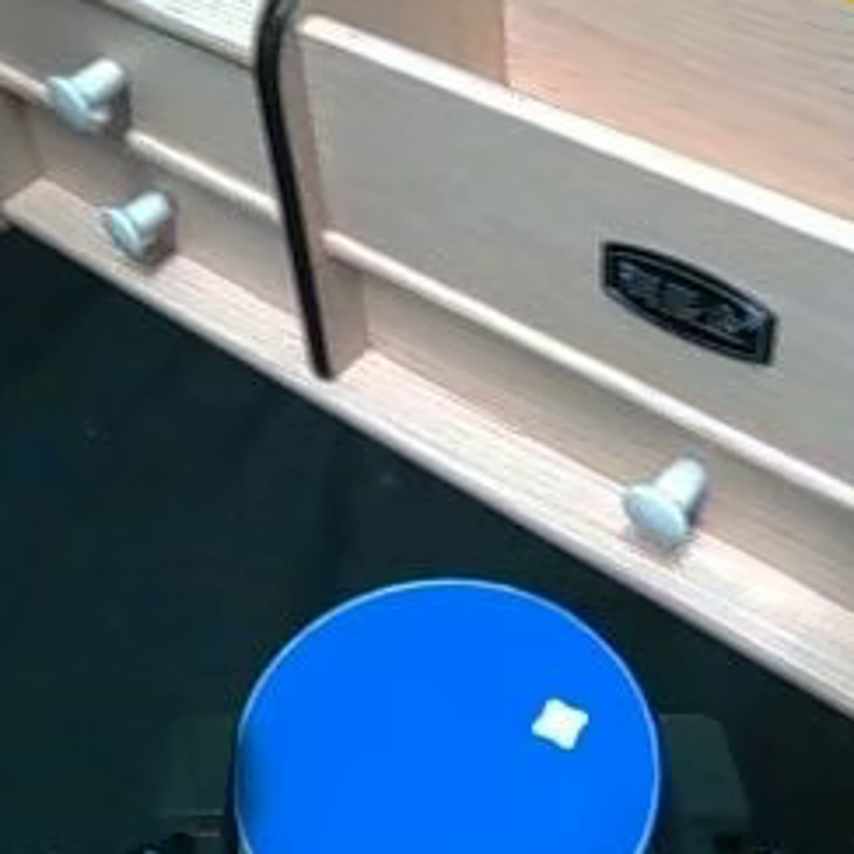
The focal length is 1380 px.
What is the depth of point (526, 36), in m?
0.28
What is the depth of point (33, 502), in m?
0.28
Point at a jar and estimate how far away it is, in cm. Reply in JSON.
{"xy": [446, 789], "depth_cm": 15.1}
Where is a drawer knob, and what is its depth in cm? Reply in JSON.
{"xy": [663, 509], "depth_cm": 23.0}
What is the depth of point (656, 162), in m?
0.19
